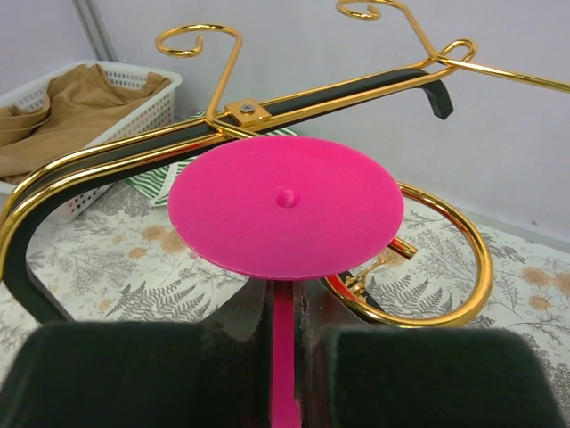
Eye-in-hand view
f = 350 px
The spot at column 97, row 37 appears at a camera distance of 68.4 cm.
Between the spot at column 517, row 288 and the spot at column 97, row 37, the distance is 83.3 cm.
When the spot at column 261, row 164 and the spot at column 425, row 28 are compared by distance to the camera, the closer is the spot at column 261, row 164.
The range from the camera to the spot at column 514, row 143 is 43.2 cm.
